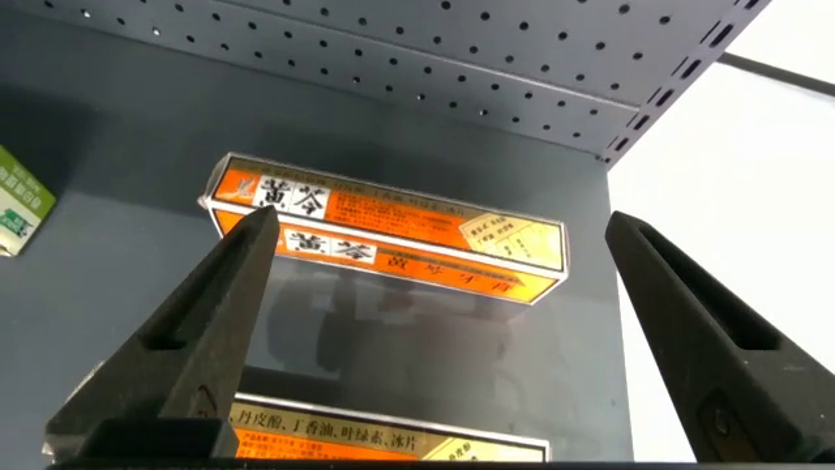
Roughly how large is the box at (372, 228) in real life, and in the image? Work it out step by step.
Real span: about 19.3 cm
Opposite edges: (205, 193), (568, 269)
Apparent span = sqrt((568 - 205)^2 + (269 - 193)^2) = 371 px
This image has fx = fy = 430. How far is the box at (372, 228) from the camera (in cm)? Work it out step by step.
Depth = focal length * real span / apparent span = 430 * 19.3 / 371 = 22.4 cm
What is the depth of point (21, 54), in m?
0.290
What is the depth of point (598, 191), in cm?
32.6
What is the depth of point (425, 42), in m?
0.283
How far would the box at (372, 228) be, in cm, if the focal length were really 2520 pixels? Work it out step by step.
Depth = focal length * real span / apparent span = 2520 * 19.3 / 371 = 131.1 cm
